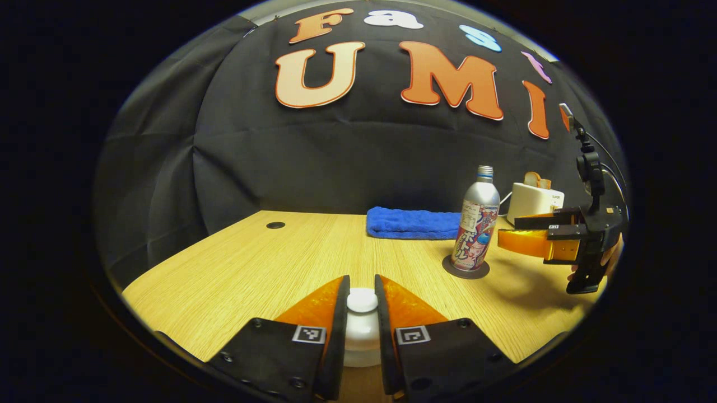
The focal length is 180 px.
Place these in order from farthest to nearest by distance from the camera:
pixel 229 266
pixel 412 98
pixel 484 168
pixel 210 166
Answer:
pixel 210 166
pixel 412 98
pixel 229 266
pixel 484 168

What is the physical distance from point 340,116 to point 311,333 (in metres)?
0.561

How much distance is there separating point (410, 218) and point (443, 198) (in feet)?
0.533

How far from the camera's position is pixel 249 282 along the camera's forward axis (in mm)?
222

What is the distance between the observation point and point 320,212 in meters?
0.617

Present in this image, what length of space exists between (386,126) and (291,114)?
30.7 cm

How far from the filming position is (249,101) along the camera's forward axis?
0.446 metres

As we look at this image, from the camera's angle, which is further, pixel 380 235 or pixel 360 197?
pixel 360 197

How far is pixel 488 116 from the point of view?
40.6cm

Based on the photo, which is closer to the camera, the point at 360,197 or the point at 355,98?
the point at 355,98

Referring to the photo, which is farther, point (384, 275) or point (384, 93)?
point (384, 93)

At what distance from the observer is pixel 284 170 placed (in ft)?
1.837

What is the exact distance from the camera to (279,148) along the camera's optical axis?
529 mm

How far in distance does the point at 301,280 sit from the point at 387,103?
0.549 metres

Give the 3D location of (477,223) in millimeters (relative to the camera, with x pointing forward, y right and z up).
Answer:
(238, 188, -34)

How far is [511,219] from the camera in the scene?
46.6cm

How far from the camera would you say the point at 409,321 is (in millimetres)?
77

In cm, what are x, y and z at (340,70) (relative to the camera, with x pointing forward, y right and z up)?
(41.5, -5.9, 48.3)

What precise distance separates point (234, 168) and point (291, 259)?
468 millimetres

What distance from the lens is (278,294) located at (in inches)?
8.23

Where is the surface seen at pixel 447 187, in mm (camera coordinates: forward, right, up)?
(536, 290, 63)

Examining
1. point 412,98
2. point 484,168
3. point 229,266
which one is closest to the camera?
point 484,168

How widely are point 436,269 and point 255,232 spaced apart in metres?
0.456
